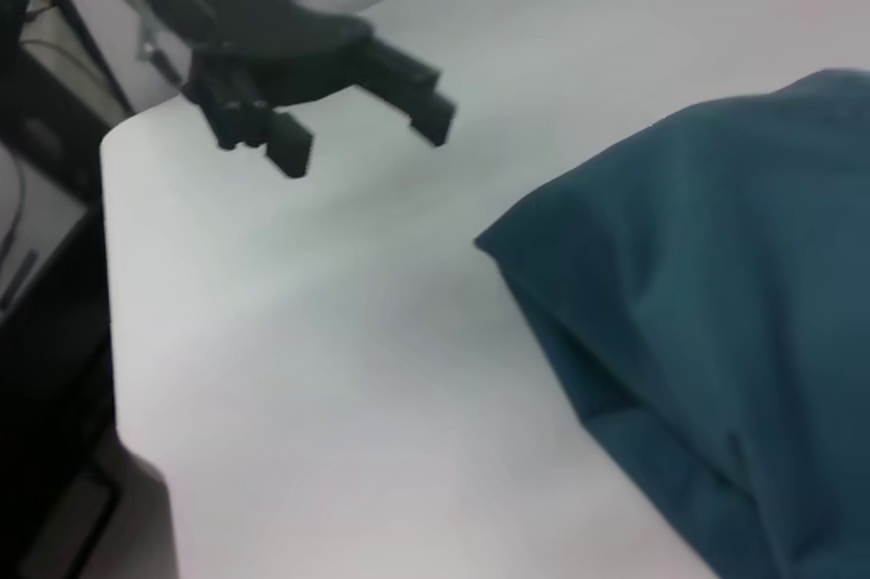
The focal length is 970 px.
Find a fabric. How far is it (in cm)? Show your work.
Pixel: (686, 275)
Edge pixels: (674, 115), (674, 525)
Span in pixels = 525 - 115 = 410 px
Actual span ≈ 16.7 cm
Depth = focal length × actual span / span in pixels = 970 × 16.7 / 410 = 39.5 cm
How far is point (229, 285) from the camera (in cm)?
58.7
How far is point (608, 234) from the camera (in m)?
0.41
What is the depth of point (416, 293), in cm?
51.7
